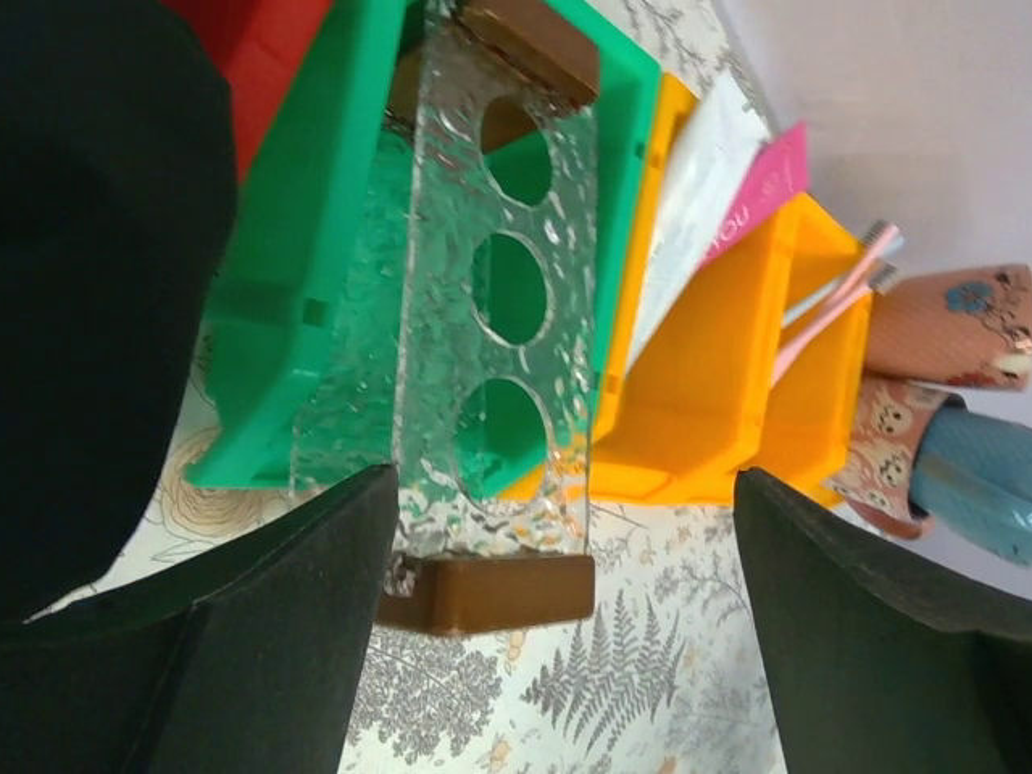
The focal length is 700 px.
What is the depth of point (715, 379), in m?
0.358
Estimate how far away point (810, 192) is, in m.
0.578
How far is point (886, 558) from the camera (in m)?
0.094
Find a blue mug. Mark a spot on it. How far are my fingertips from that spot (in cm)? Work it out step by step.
Where the fingertips would meet: pixel (567, 482), depth ≈ 14.9 cm
Blue mug: pixel (998, 474), depth ≈ 40.0 cm
Forward = object depth - fingertip depth = 40.0 - 14.9 = 25.1 cm
Right of the fingertips ≈ 24.7 cm
Down from the fingertips ≈ 2.8 cm
Straight-line distance = √(forward² + right² + down²) = √(25.1² + 24.7² + 2.8²) = 35.3 cm
